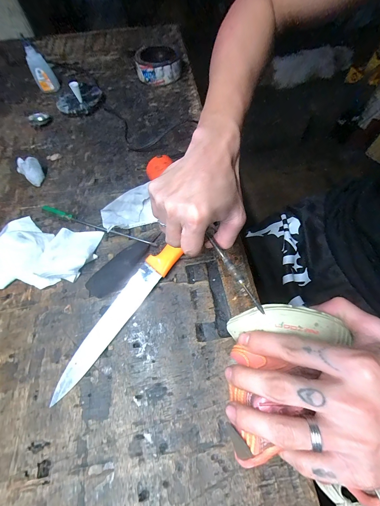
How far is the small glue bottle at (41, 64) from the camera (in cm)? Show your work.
Opposite edges: (21, 34), (55, 92)
Real size ≈ 15.3 cm
Apparent size = sqrt((55 - 21)^2 + (92 - 34)^2) = 67 px
Focal length ≈ 230 px
Depth = focal length * real size / apparent size = 230 * 15.3 / 67 = 52.5 cm
